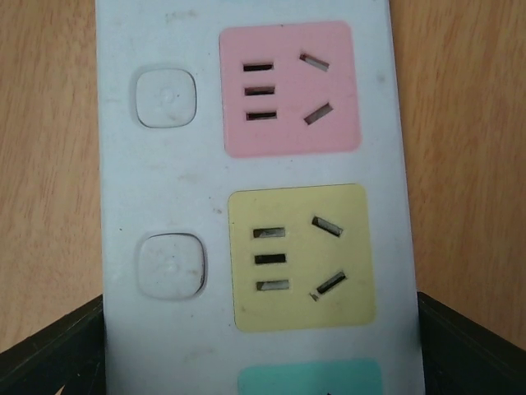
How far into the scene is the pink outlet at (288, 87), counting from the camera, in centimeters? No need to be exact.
Approximately 8 centimeters.
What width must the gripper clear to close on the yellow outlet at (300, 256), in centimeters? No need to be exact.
Probably around 3 centimeters.
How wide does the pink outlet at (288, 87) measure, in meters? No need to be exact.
About 0.03 meters.
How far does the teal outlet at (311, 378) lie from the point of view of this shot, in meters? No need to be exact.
Around 0.08 meters.
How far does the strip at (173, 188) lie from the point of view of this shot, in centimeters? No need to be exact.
I'd say 8 centimeters.
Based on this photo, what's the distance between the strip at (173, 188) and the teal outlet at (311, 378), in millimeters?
Just about 56 millimeters.
